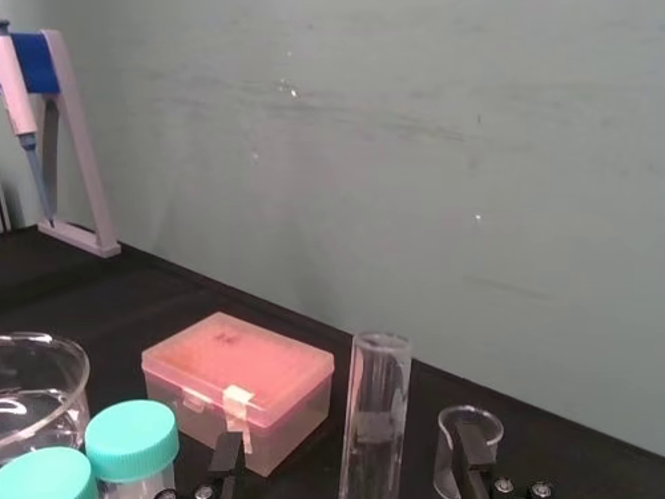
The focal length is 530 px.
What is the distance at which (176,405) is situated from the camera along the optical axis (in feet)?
1.20

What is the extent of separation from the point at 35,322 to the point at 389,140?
0.50m

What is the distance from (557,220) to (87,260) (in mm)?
596

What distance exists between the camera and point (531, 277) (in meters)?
0.69

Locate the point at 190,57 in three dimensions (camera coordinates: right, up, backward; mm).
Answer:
(-256, 346, -945)

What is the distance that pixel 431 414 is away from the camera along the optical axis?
41.0 centimetres

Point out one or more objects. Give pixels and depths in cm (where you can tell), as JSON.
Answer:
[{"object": "pipette stand", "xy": [40, 64], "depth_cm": 61.5}, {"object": "tube", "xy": [373, 439]}]

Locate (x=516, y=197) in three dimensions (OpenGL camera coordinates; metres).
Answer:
(0.233, 0.066, -0.671)

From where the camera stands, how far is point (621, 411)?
667mm

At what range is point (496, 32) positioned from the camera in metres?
0.63

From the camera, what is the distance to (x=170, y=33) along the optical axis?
3.141 feet

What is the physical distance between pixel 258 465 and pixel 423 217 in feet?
1.61

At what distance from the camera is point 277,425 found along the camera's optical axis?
1.087 ft

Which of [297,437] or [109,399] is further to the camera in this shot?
[109,399]

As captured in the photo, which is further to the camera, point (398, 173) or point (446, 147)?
point (398, 173)

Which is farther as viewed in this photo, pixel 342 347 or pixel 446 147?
pixel 446 147

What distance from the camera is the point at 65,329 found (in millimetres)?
503

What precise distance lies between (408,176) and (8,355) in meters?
0.58
